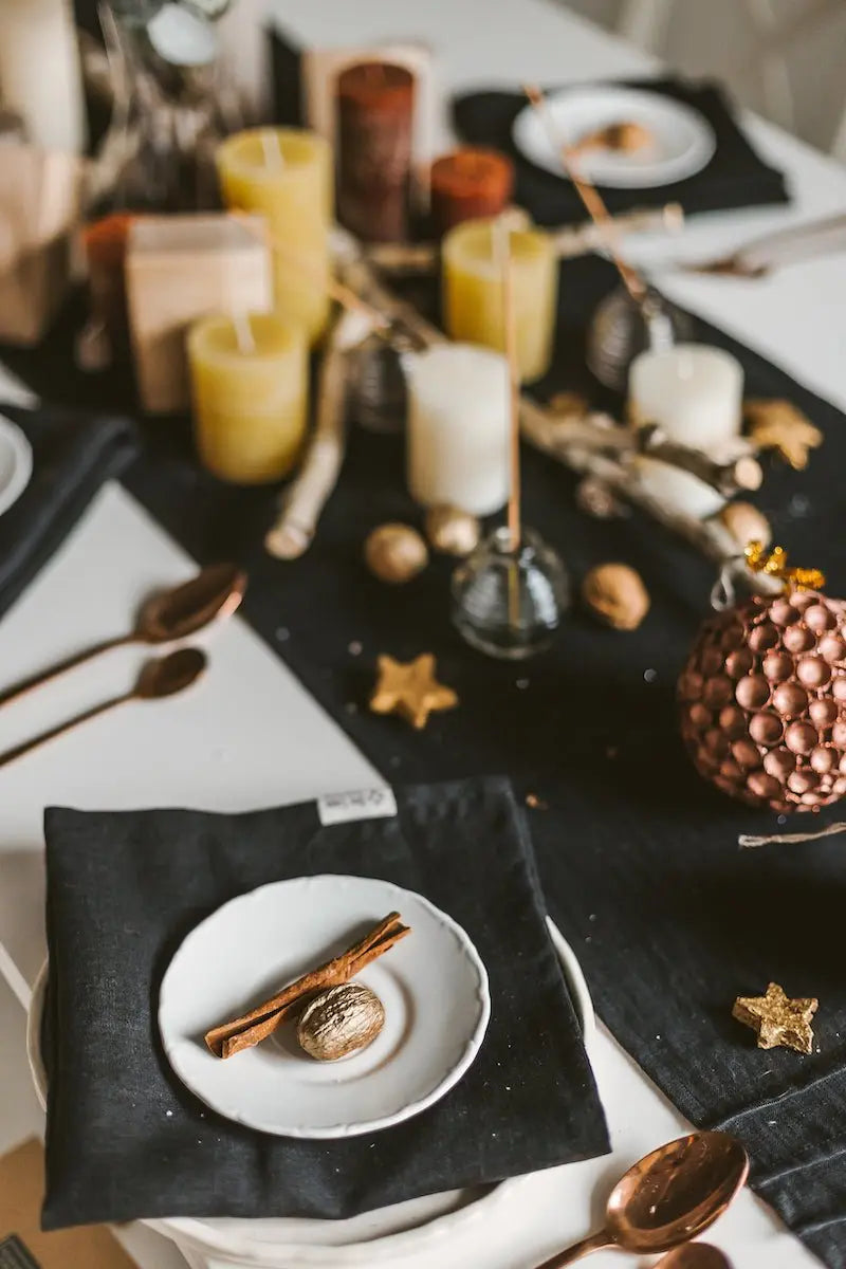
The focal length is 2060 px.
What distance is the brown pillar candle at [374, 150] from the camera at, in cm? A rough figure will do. 142 centimeters
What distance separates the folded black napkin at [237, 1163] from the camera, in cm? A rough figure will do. 87 centimeters
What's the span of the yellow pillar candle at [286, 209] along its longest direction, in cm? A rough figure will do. 14 centimeters
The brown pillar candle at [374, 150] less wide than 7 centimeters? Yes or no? Yes
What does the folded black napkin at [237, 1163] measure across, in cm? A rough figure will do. 23 centimeters
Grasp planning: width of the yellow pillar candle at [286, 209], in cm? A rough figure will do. 7 centimeters
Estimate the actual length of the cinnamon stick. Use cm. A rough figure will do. 10 centimeters
